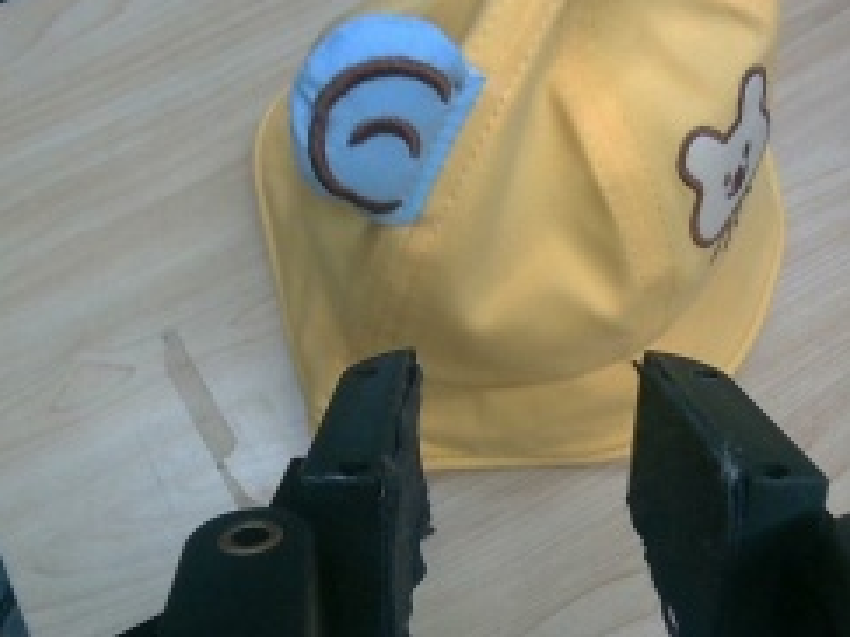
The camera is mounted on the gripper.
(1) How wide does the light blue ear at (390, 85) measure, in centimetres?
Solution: 3.6cm
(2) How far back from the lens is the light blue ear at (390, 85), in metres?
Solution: 0.156m
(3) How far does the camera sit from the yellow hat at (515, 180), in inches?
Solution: 7.6in
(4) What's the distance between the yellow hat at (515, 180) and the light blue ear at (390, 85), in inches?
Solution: 1.9in
